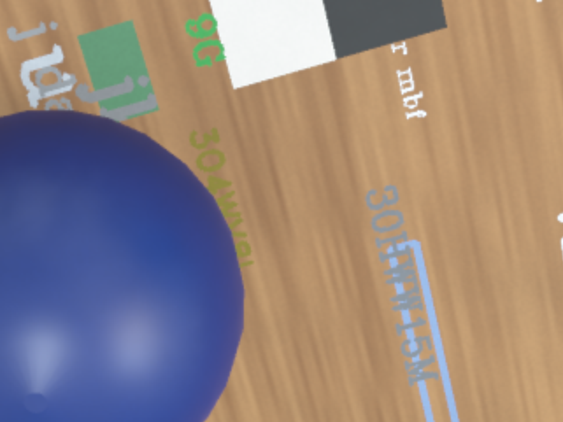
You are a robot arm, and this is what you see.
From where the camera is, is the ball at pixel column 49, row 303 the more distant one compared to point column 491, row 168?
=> no
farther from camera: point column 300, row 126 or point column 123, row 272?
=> Point column 300, row 126 is the more distant one.
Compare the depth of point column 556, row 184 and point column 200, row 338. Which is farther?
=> Point column 556, row 184 is further away.
